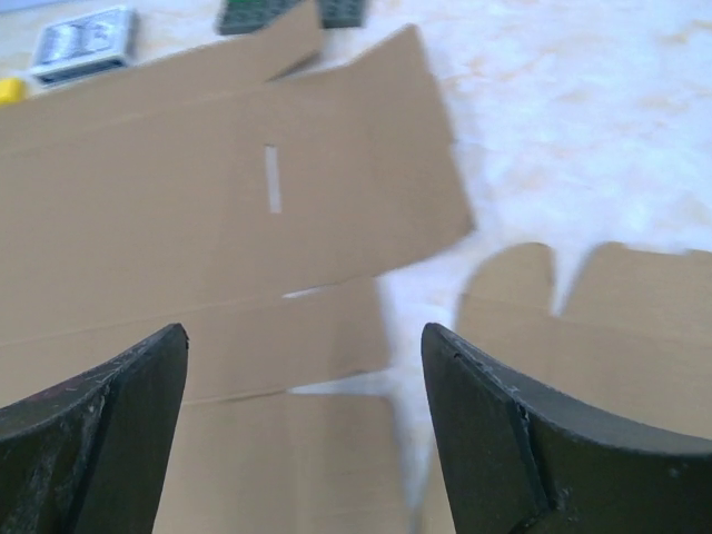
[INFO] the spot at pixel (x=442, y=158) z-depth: 31.4cm
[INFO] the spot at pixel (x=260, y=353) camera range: 28.2cm
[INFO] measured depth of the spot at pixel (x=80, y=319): 30.9cm
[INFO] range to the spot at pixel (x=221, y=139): 35.9cm
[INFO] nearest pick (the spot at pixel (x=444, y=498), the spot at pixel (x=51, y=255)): the spot at pixel (x=444, y=498)
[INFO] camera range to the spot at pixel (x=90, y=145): 37.7cm
